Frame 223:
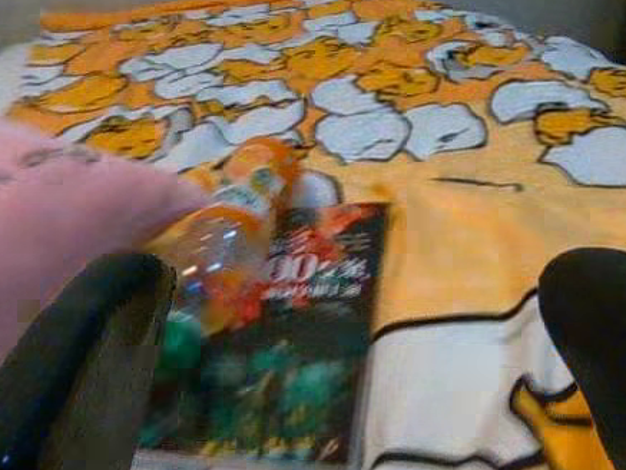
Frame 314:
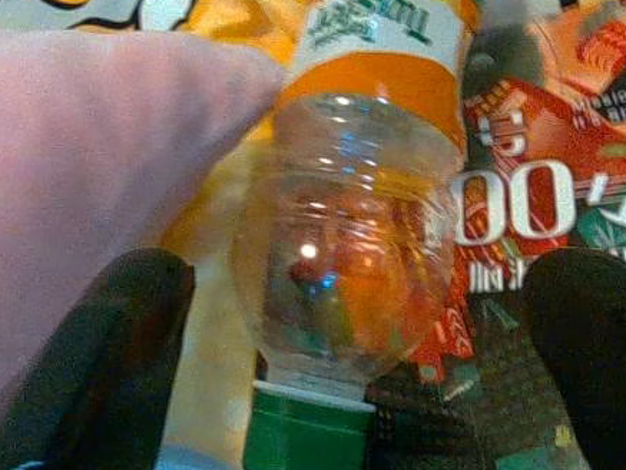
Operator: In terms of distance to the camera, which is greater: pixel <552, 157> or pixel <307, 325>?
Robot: Pixel <552, 157>.
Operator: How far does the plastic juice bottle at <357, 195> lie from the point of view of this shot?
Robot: 5.3 inches.
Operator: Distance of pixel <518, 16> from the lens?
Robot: 7.1 inches.
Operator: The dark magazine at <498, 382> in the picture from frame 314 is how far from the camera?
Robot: 5.7 inches.
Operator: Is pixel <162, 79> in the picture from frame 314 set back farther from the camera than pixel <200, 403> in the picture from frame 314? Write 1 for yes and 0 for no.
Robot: 0
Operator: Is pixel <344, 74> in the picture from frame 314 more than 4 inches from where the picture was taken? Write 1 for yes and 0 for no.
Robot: 1
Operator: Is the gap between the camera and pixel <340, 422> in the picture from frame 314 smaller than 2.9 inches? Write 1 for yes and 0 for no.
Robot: 0
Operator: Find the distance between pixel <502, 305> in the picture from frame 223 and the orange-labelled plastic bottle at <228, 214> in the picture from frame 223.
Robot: 6.7 inches.
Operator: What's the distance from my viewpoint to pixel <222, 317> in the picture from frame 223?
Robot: 14.0 inches.
